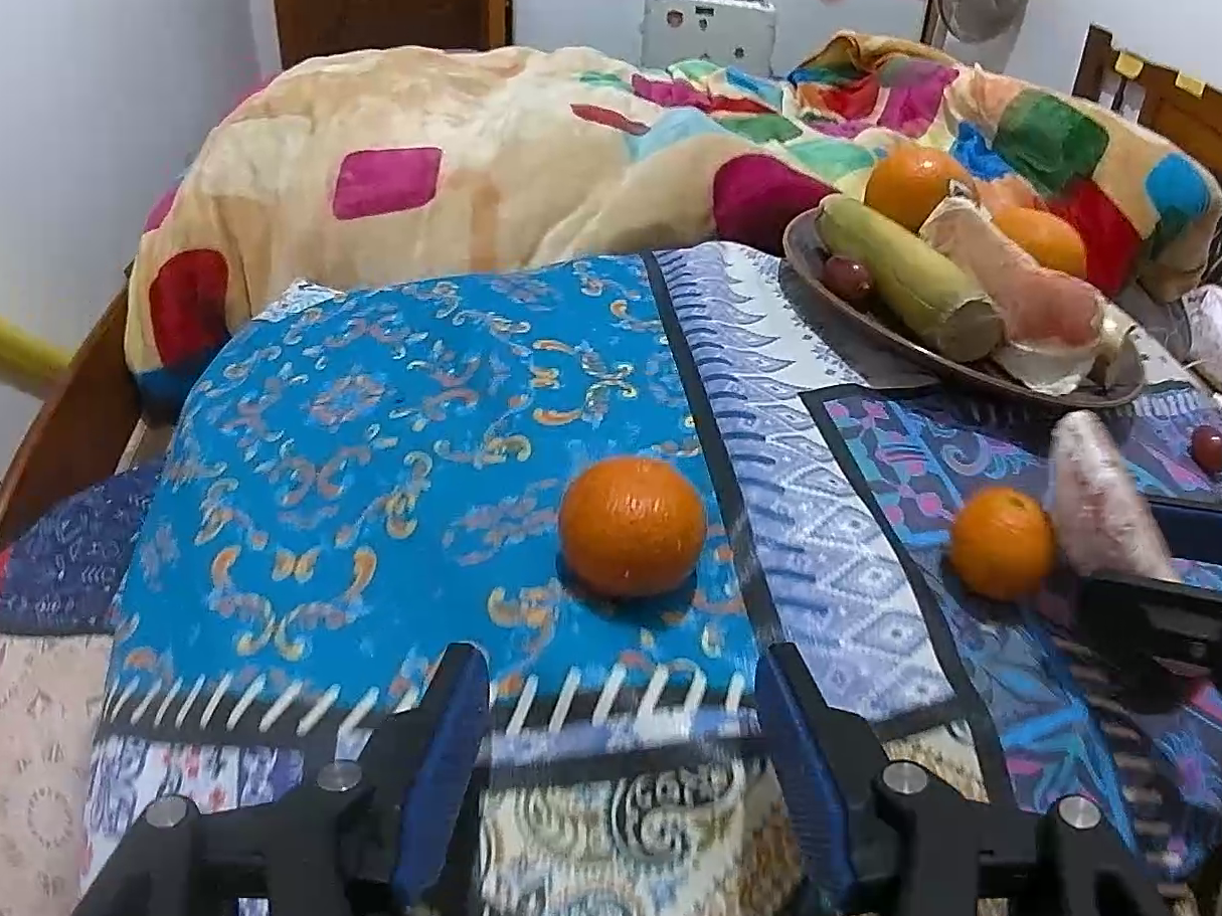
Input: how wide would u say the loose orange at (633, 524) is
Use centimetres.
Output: 4
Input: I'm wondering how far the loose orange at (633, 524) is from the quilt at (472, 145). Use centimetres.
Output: 46
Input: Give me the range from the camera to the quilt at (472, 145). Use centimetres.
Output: 45
